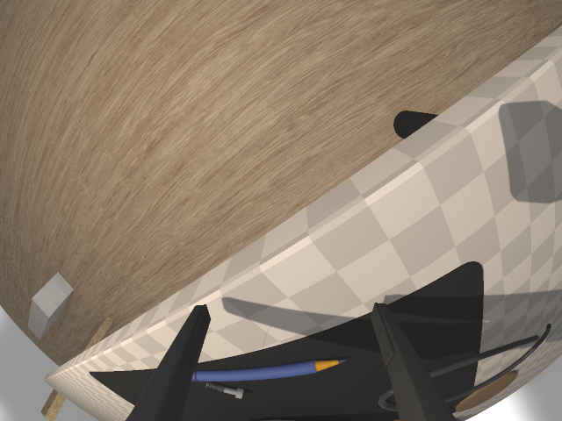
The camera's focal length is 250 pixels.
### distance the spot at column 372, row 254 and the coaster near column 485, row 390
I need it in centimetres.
around 28.3 cm

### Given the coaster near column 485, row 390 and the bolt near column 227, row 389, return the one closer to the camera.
the bolt

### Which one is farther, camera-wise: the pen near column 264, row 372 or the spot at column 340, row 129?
the spot at column 340, row 129

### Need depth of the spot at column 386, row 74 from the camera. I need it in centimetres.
around 59.9 cm

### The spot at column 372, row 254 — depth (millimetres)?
around 86 mm

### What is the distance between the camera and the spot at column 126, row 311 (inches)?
around 44.0 in

